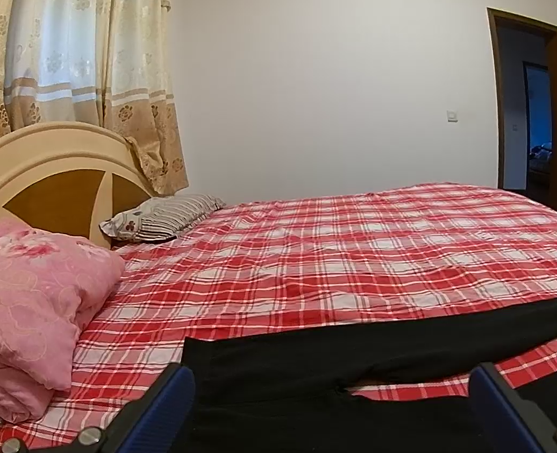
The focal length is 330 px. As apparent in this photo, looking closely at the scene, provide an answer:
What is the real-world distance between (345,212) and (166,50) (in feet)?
4.894

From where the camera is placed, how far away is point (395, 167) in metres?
2.395

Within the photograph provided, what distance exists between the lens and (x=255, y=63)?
7.467ft

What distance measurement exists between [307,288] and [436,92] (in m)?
2.266

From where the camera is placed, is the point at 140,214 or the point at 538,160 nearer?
the point at 140,214

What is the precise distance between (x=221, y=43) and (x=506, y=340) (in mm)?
2584

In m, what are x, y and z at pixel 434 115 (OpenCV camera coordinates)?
(1.182, -0.914, 2.277)

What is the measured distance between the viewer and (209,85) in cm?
234.3

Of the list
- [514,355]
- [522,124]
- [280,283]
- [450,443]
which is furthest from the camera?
[522,124]

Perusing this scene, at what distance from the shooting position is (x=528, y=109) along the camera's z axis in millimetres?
3422

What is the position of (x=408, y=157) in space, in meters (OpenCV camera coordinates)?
(0.982, -0.554, 2.370)

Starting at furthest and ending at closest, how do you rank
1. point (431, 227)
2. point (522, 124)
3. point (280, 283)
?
1. point (522, 124)
2. point (431, 227)
3. point (280, 283)

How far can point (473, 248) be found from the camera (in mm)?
775

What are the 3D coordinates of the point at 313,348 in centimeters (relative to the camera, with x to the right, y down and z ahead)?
(5.1, 18.7, 48.0)

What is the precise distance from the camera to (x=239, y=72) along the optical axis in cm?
230.4

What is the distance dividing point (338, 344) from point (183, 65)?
98.16 inches

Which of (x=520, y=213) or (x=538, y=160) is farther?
(x=538, y=160)

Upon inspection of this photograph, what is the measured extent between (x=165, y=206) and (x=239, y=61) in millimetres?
1459

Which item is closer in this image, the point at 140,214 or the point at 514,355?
the point at 514,355

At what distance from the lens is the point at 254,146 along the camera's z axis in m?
2.439

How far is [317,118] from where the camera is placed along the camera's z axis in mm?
2351

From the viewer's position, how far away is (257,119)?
238.7cm

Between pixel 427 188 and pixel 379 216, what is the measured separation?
62.9 cm
